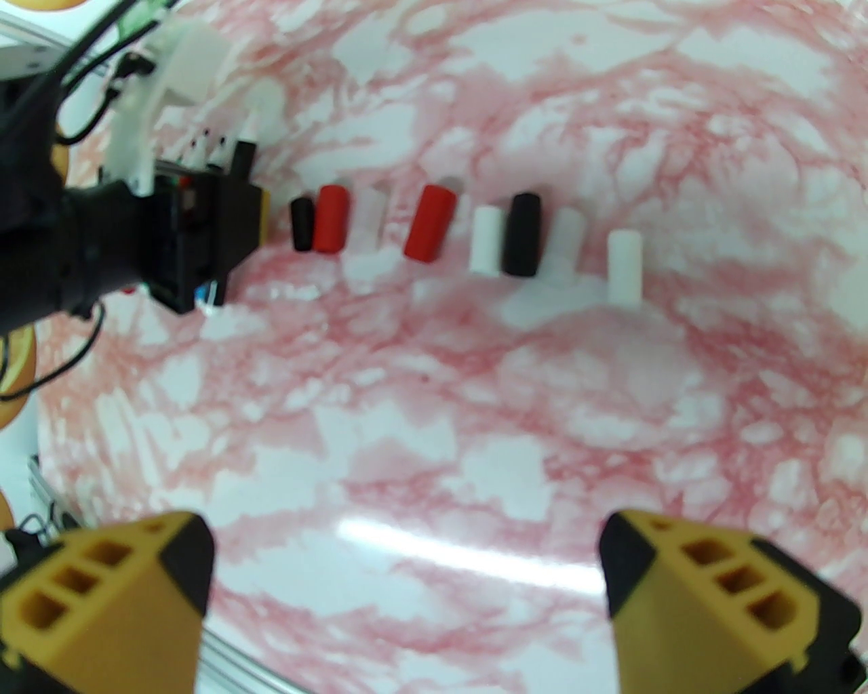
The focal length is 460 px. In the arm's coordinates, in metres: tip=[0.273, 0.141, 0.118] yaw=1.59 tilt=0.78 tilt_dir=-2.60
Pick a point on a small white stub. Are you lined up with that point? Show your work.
Small white stub: at (625, 242)
Going straight down, the gripper lands at: (529, 475)
Offset right in the picture ~ 0.052 m
Offset up in the picture ~ 0.099 m
Picture right, in the arm's axes = (cos(yaw), sin(yaw)) = (cos(1.59), sin(1.59)) = (-0.019, 1.000)
Picture up, in the arm's axes = (-sin(yaw), cos(yaw)) = (-1.000, -0.019)
Move = offset right * picture right + offset up * picture up = 0.052 * (-0.019, 1.000) + 0.099 * (-1.000, -0.019) = (-0.100, 0.050) m
Goal = tip + move = (0.273, 0.141) + (-0.100, 0.050) = (0.173, 0.191) m
Length of the move = sqrt((-0.100)**2 + 0.050**2) = 0.112 m
Lined up (within 0.02 m)? 0.112 >= 0.02, so no
